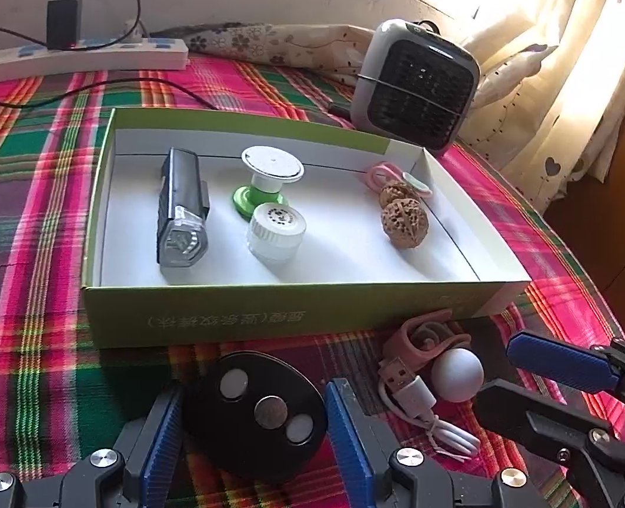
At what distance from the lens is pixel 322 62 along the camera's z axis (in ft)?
1.618

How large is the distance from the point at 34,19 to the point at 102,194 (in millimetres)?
447

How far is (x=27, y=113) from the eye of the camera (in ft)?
0.723

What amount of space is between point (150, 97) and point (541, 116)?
784 millimetres

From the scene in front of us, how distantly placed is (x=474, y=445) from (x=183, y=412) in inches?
4.83

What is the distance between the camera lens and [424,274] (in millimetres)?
221

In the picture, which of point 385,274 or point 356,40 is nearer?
point 385,274

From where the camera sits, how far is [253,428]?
105mm

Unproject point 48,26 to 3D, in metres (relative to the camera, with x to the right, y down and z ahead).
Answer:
(-0.276, -0.273, 0.267)

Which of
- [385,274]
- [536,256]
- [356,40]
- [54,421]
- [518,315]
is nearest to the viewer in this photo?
[54,421]

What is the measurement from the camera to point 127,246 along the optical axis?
0.156 metres

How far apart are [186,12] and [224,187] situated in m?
0.396

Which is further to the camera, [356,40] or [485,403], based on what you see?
[356,40]

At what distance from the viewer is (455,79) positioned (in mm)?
317

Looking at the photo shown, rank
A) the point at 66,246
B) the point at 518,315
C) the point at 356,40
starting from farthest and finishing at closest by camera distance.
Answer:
the point at 356,40 > the point at 518,315 > the point at 66,246

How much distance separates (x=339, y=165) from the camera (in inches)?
10.86

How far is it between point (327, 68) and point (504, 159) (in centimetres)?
48.0

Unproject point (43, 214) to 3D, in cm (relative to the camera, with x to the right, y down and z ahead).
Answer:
(-14.2, -2.6, 15.5)

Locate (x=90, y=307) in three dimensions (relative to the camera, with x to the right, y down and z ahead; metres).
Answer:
(-0.071, 0.016, 0.099)

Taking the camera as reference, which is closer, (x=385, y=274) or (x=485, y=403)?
(x=485, y=403)

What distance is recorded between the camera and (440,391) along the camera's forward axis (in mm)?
154

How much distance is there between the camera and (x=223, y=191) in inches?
8.29

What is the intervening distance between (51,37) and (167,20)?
0.608 feet
